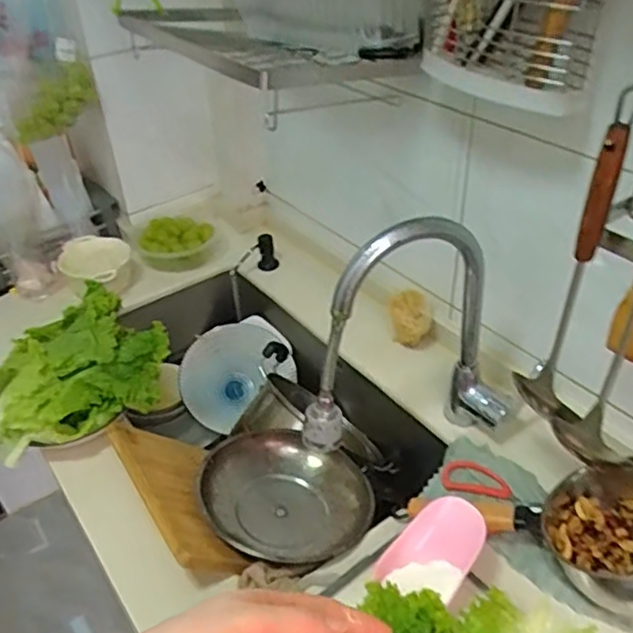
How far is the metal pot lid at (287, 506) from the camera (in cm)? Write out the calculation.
Edge pixels: (198, 495), (374, 496)
Actual span ≈ 22.5 cm
Apparent span = √((374 − 198)² + (496 − 495)²) = 176 px
Focal length ≈ 630 px
Depth = focal length × actual span ÷ apparent span = 630 × 22.5 ÷ 176 = 80.5 cm
